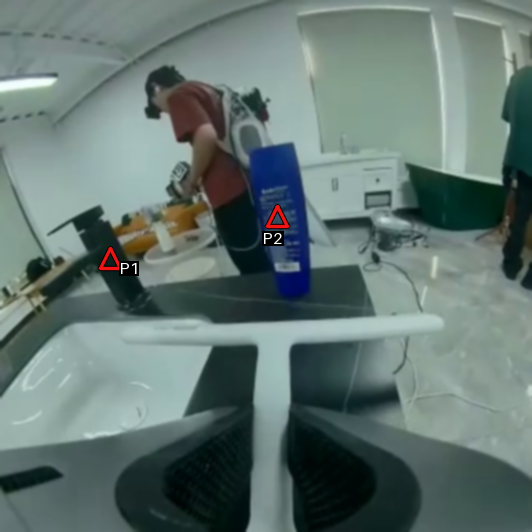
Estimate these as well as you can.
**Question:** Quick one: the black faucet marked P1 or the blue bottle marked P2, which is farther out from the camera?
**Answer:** black faucet

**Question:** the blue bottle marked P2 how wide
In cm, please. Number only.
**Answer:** 5.2

